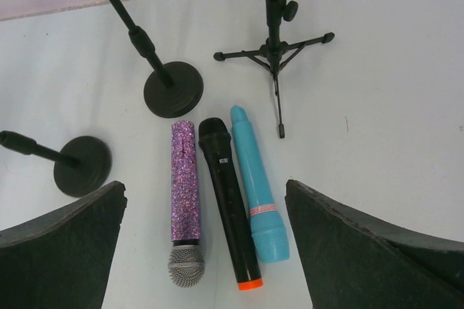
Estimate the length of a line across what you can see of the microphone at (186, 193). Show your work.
Actual span ≈ 23.7 cm
Edges: (186, 121), (186, 287)
Apparent span = 287 - 121 = 166 px
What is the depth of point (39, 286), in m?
0.074
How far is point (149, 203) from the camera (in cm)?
44.2
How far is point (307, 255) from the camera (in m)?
0.118
